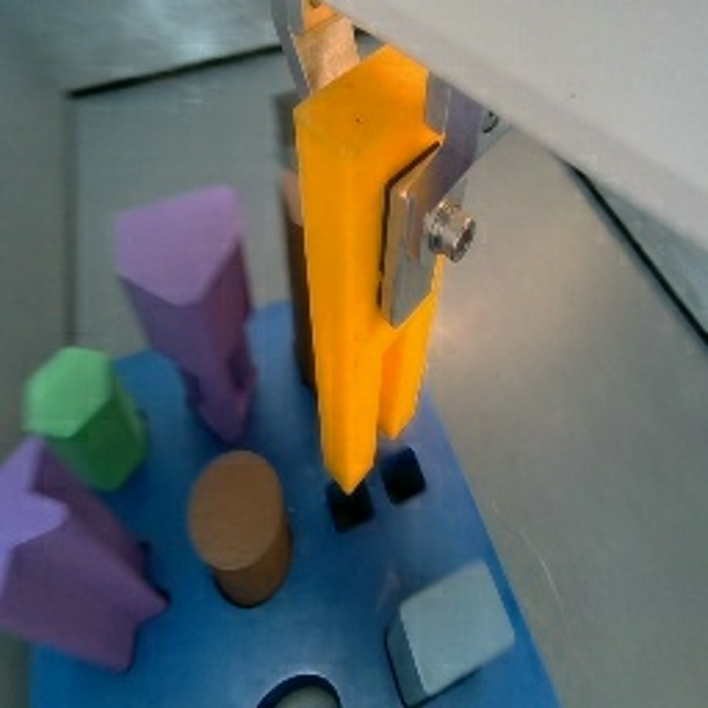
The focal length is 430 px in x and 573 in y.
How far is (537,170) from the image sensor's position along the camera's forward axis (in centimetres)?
45.4

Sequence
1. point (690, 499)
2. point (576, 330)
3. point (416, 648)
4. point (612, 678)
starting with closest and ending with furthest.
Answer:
point (416, 648), point (612, 678), point (690, 499), point (576, 330)

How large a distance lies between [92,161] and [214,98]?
14.1 centimetres

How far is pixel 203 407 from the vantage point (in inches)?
9.73

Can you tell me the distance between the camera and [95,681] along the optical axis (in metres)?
0.20

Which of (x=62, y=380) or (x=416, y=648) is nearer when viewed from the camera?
(x=416, y=648)

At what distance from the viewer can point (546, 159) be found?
18.25 inches

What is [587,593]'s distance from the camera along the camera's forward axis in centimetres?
27.2

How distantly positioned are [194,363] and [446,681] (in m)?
0.14

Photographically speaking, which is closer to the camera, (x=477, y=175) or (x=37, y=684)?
(x=37, y=684)

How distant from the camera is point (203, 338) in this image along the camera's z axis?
18.5 cm

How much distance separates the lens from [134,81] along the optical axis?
0.50 m

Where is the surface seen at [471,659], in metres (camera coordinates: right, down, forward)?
(0.048, 0.087, 0.164)

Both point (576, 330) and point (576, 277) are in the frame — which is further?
point (576, 277)

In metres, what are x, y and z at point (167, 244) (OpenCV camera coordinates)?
(-0.075, -0.036, 0.183)

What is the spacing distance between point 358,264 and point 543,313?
0.958 feet

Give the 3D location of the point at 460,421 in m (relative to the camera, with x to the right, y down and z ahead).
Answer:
(0.086, 0.036, 0.323)

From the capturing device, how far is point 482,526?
23.8 centimetres

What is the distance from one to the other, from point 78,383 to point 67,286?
0.19 metres

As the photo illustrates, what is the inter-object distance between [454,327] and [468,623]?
8.60 inches

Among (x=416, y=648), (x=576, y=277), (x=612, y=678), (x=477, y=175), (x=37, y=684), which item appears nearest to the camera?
(x=416, y=648)

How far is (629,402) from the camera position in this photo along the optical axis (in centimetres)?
33.5

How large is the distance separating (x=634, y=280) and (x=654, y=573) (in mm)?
204
